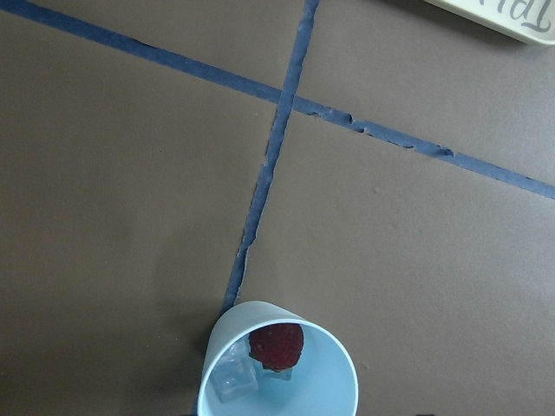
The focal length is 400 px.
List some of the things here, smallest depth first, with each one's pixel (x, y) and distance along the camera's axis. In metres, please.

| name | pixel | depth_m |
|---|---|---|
| red strawberry | [278, 347] | 0.242 |
| clear ice cube | [233, 377] | 0.257 |
| clear ice cube | [262, 373] | 0.262 |

